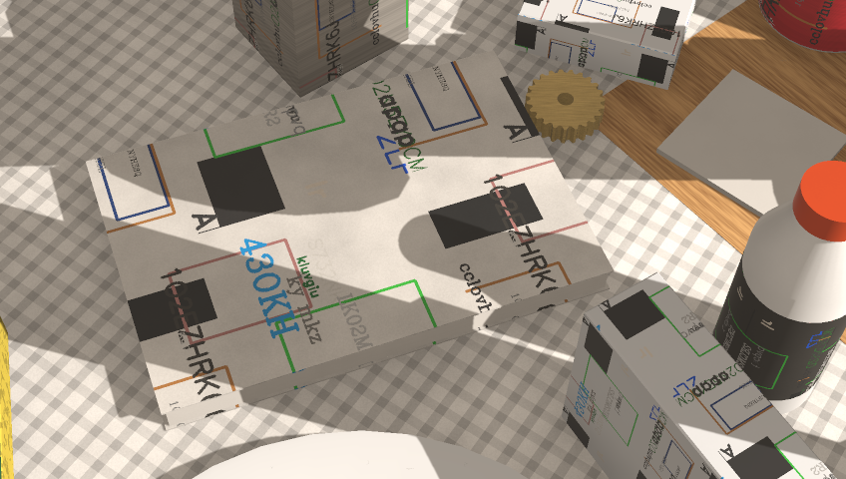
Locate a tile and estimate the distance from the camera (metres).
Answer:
(750, 144), 0.709 metres

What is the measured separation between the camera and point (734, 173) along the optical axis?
698 mm

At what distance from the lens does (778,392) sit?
23.78 inches

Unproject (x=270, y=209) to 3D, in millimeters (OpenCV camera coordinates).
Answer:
(-75, -15, 664)

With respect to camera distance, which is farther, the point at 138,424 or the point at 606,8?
the point at 606,8

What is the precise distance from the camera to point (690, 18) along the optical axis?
0.76 meters

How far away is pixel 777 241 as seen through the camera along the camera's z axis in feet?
1.78

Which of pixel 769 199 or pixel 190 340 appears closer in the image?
pixel 190 340

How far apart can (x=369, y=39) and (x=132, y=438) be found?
0.828 feet

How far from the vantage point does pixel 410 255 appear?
65.0 centimetres

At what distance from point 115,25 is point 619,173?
29.2 centimetres

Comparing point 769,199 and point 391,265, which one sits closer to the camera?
point 391,265

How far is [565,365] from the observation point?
636mm

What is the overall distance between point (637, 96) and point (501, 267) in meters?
0.15

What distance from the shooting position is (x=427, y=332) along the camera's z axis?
0.63 metres

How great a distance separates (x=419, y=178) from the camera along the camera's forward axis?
0.68 metres

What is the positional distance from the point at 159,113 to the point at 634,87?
25.6 cm

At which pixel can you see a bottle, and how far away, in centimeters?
[791, 290], 54.3 centimeters

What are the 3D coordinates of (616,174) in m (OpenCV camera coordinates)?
(0.100, -0.034, 0.701)
